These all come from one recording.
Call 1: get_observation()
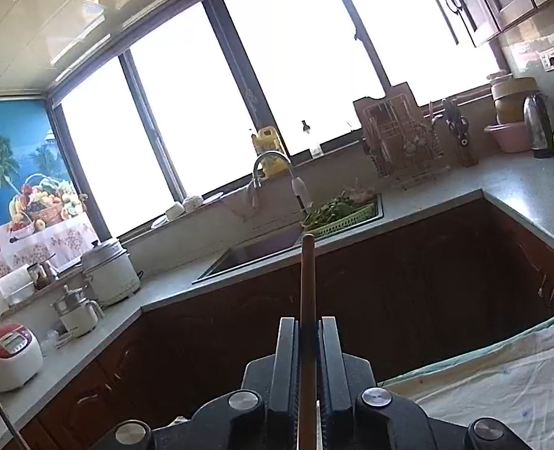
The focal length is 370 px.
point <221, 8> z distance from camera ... 1.8 m
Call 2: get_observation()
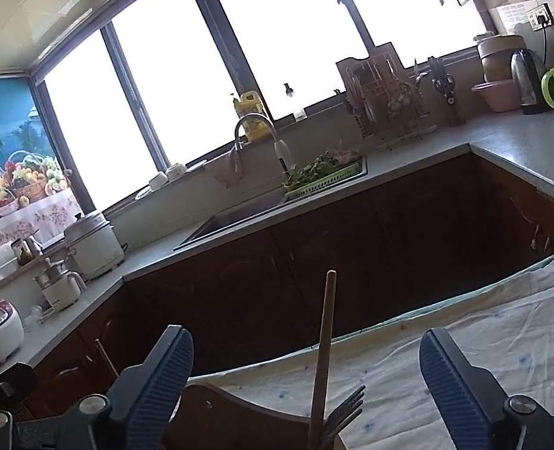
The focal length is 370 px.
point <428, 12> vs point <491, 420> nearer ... point <491, 420>
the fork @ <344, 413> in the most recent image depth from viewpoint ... 0.2 m
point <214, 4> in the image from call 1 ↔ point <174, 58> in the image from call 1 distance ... 0.4 m
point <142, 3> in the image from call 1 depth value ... 1.8 m
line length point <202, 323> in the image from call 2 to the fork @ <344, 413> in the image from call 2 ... 1.3 m
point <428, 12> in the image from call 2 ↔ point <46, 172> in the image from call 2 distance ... 2.4 m
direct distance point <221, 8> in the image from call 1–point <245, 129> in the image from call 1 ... 0.7 m
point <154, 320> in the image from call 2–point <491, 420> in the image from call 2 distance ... 1.6 m
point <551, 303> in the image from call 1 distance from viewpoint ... 0.6 m
